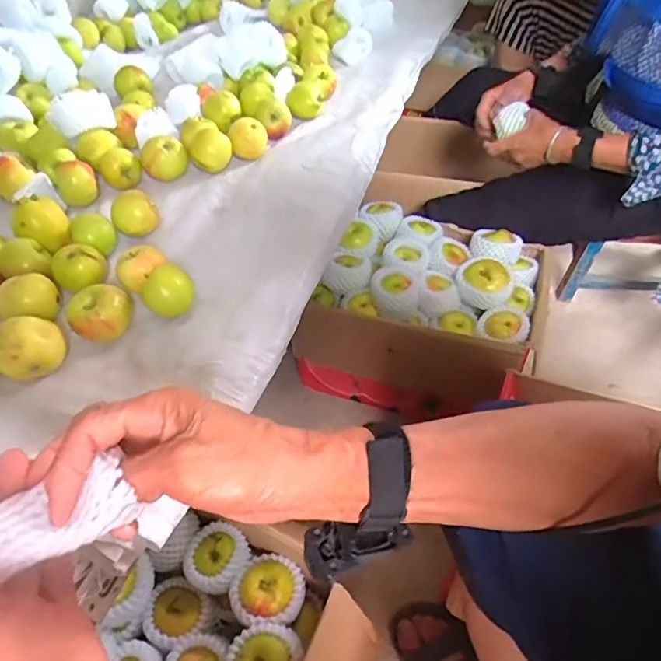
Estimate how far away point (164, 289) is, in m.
0.575
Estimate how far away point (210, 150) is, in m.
0.788
